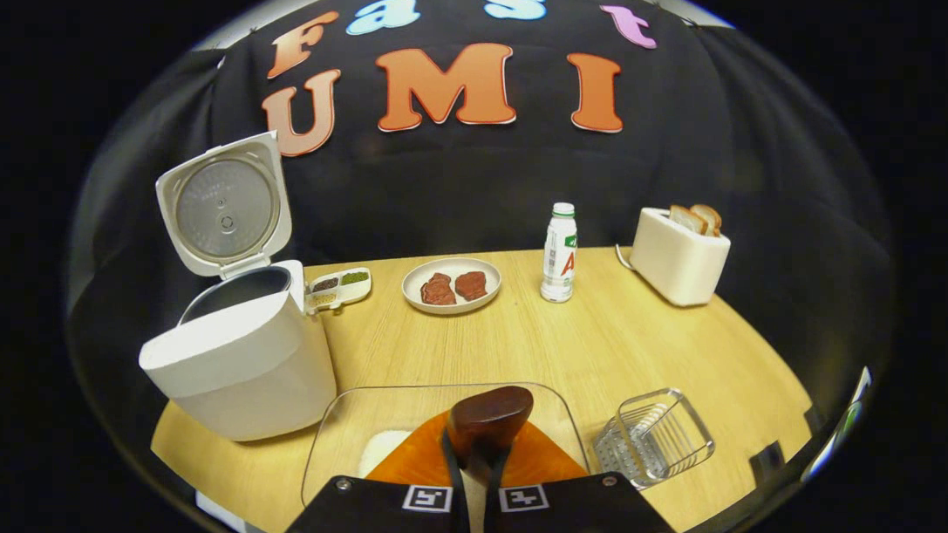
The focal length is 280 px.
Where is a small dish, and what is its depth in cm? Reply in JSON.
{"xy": [453, 267], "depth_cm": 61.2}
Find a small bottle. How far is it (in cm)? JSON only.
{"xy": [562, 226], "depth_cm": 41.4}
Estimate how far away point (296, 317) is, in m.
0.222
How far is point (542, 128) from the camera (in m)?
0.574
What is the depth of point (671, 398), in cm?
24.3
